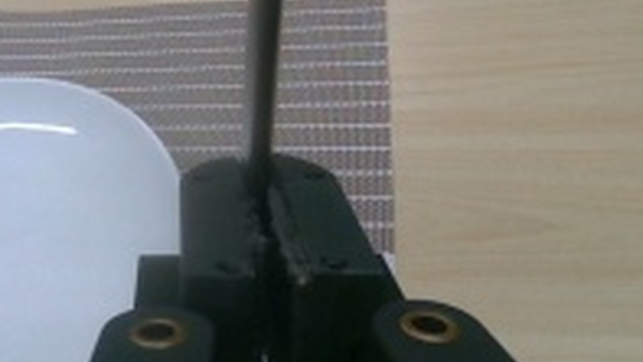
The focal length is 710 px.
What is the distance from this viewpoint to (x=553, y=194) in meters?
0.282

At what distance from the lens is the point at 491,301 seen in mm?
256

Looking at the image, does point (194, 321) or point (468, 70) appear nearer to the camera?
point (194, 321)

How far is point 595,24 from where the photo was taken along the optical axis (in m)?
0.338

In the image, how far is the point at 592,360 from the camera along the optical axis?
0.243m

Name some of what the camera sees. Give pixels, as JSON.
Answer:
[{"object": "fork", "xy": [266, 30]}]

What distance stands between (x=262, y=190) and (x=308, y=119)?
0.214 meters

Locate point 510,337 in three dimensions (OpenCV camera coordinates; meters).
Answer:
(0.060, 0.051, 0.247)

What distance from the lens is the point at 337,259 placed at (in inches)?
3.08

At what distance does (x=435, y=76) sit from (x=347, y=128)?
0.158 feet

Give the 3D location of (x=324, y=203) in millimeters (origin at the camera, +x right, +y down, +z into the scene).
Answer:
(0, 3, 93)

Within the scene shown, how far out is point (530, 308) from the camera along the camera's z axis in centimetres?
25.4

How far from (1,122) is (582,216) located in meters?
0.240

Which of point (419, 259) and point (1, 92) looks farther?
point (1, 92)

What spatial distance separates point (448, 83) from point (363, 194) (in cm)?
7.0

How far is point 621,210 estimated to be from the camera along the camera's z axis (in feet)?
0.910

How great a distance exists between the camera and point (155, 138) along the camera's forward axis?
28.2cm

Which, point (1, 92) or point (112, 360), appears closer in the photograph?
point (112, 360)
